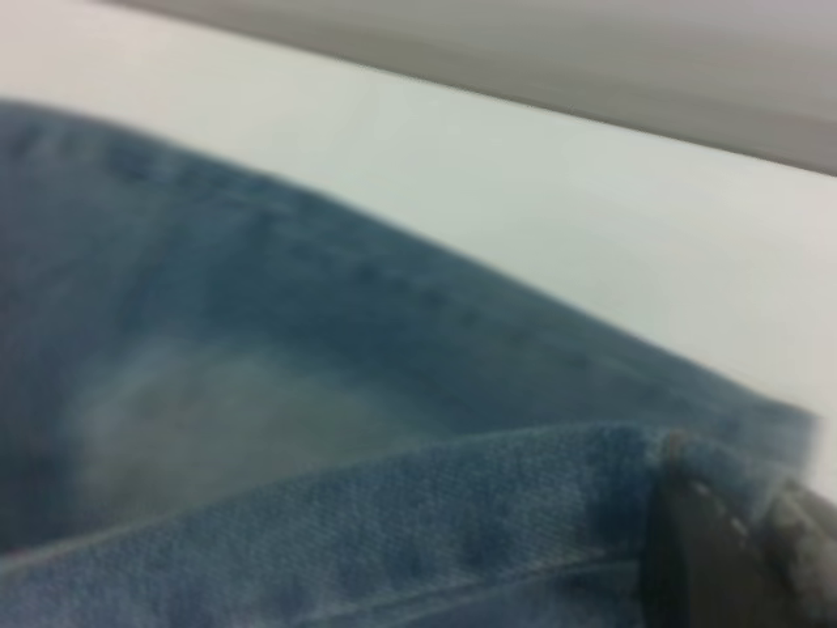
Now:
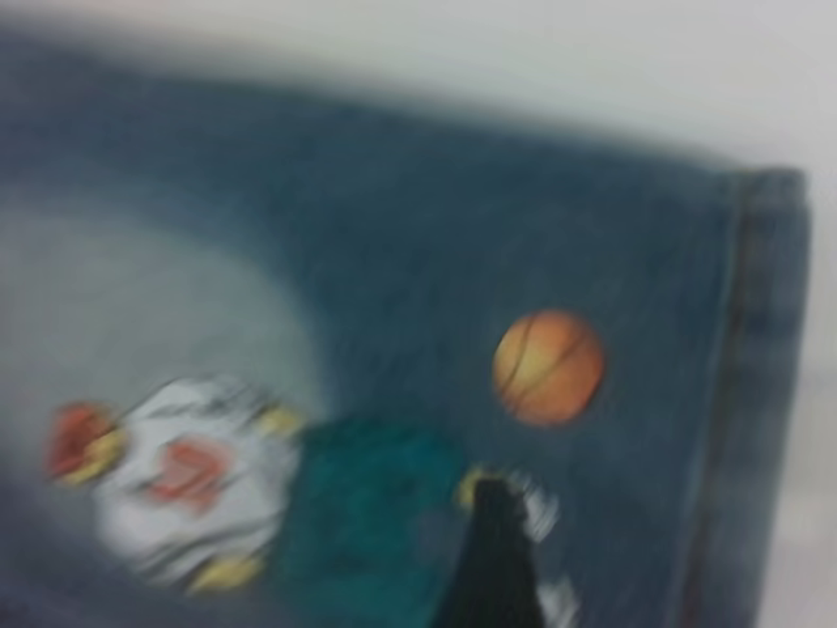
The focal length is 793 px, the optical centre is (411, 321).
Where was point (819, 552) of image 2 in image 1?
out of view
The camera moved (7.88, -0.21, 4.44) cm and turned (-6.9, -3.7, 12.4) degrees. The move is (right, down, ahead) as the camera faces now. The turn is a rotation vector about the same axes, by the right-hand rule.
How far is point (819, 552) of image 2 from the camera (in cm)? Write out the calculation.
Same point in image 1: out of view, so can't triangulate
Estimated depth ≈ 22.6 cm
